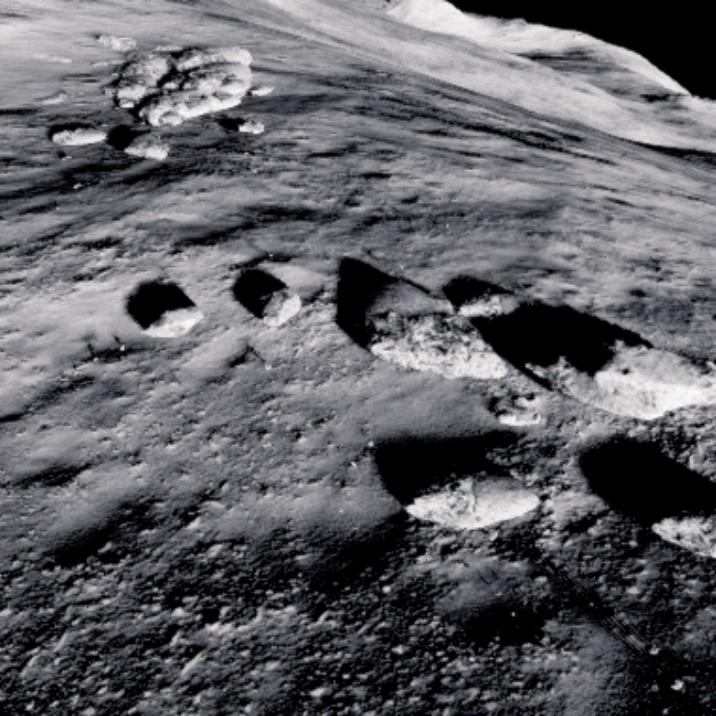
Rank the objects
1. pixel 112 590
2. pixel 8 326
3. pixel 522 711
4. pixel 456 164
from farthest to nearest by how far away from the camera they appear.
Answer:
pixel 456 164 > pixel 8 326 > pixel 112 590 > pixel 522 711

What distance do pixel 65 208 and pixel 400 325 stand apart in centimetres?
617

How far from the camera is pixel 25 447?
581 centimetres

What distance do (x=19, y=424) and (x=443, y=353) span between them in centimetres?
465

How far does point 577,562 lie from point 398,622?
1648 millimetres

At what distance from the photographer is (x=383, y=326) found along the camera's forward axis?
7.16 meters

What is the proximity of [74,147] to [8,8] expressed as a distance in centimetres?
1190

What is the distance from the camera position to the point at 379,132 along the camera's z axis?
557 inches

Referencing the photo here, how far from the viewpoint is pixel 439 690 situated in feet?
12.9

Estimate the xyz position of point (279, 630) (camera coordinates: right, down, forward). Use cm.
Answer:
(-59, 202, 426)

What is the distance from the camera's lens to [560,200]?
482 inches

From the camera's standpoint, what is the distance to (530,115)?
2650 centimetres

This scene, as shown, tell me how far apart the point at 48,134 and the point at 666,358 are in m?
12.4

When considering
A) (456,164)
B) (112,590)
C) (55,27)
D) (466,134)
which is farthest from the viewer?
(55,27)

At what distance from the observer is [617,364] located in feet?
21.5

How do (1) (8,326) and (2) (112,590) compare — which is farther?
(1) (8,326)

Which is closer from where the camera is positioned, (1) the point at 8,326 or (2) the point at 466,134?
(1) the point at 8,326

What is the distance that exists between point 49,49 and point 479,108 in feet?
44.2

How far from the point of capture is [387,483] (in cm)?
550

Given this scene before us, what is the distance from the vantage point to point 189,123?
13.3m

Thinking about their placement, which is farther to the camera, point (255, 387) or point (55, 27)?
point (55, 27)

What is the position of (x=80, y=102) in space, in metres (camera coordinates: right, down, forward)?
(-6.58, -5.94, 14.21)

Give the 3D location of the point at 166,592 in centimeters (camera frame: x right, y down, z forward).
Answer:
(-152, 186, 449)
